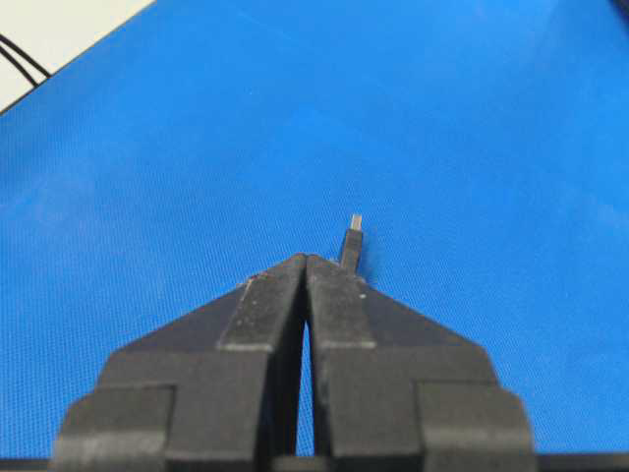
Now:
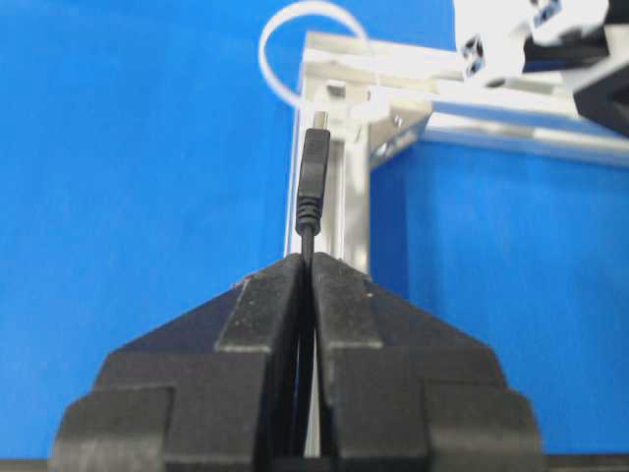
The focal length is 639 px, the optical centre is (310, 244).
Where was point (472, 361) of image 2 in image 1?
on the gripper
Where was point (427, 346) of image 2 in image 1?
on the gripper
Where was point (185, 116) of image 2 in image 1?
[570, 259]
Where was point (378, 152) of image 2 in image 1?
out of view
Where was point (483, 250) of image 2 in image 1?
out of view
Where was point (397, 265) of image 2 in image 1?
out of view
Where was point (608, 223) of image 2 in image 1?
out of view
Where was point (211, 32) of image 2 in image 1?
[593, 194]
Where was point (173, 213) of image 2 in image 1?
[559, 343]
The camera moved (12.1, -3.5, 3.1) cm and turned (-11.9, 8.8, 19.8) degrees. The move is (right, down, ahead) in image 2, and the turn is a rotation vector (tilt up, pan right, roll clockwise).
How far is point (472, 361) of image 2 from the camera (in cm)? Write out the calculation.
In image 1: it moves with the camera, so can't triangulate
Depth by eye ≈ 9.1 cm
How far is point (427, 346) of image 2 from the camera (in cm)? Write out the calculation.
In image 1: it moves with the camera, so can't triangulate
Depth by eye ≈ 9.6 cm
